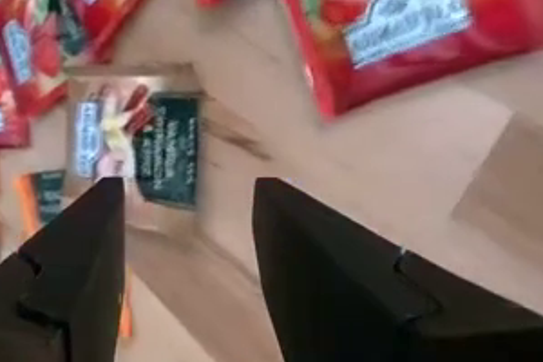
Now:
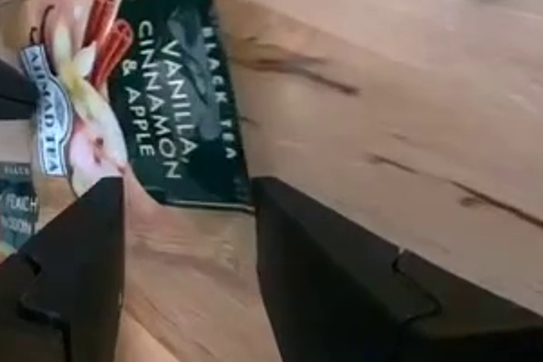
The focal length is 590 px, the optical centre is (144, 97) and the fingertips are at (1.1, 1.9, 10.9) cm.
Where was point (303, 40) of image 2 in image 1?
[249, 131]
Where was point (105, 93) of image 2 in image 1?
[130, 138]
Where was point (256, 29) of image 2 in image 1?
[228, 122]
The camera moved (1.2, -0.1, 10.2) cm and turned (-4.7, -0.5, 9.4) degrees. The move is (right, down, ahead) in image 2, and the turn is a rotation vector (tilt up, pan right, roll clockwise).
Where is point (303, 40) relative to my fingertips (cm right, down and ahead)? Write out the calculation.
Match in image 1: (249, 131)
Lens distortion: small
Corrected for the turn = (249, 131) rotated by (4.7, 0.5, -9.4) degrees = (254, 65)
Parallax in x = 254 - 303 = -49 px
Pixels from centre = 254 - 144 = 110 px
Depth = (focal length * move right - pixels from centre * move ahead) / parallax = (590 * 1.2 - 110 * 10.2) / (-49) = (708 - 1122) / (-49) = -414 / (-49) = 8.4 cm
Right of the camera = (x - centre x) * depth / focal length = (303 - 144) * 8.4 / 590 = 2.3 cm
Down from the camera = (y - centre y) * depth / focal length = (40 - 97) * 8.4 / 590 = -0.8 cm
From the fingertips = (right, down, depth) - fingertips = (2.3, -0.8, 8.4) - (1.1, 1.9, 10.9) = (1.2, -2.7, -2.5) cm
If I closed now, would that point be between the fingertips? no
